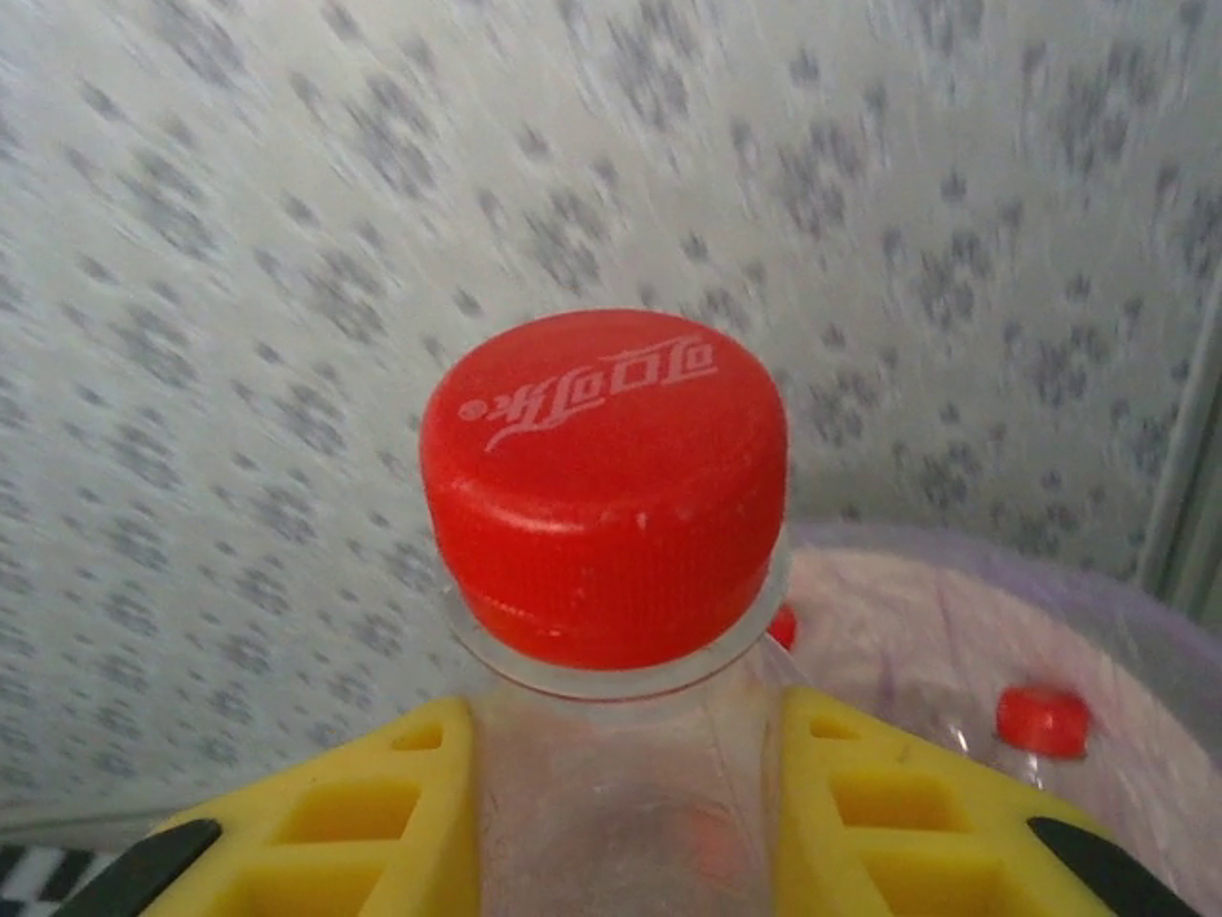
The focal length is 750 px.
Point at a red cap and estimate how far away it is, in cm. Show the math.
Location: (604, 447)
Edge pixels: (426, 490), (783, 490)
Apparent size = 783 - 426 = 357 px
Real size ≈ 3.2 cm
Distance = focal length · real size / apparent size = 750 · 3.2 / 357 = 6.7 cm
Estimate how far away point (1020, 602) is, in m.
0.29
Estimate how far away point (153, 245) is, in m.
0.36
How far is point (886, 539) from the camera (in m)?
0.33
